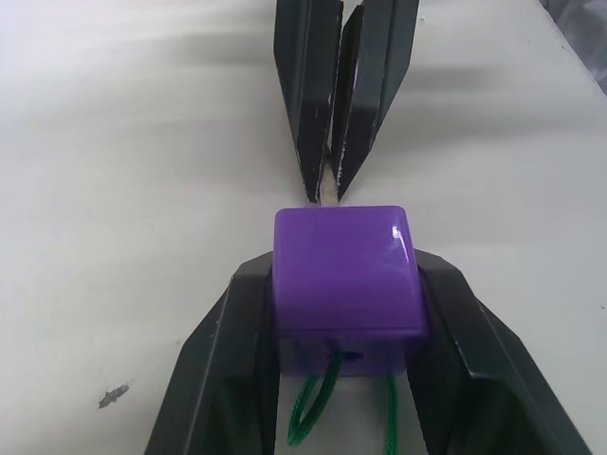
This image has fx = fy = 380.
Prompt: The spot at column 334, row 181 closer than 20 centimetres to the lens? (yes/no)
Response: Yes.

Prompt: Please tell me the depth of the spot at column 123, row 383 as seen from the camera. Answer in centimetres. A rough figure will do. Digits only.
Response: 9

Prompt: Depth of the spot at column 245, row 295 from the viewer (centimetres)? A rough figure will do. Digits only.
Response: 7

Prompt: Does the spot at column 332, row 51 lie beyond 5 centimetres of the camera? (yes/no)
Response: Yes.

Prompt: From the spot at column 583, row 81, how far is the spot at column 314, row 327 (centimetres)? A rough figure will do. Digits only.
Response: 15

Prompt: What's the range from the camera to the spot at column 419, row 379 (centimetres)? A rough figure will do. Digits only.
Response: 7

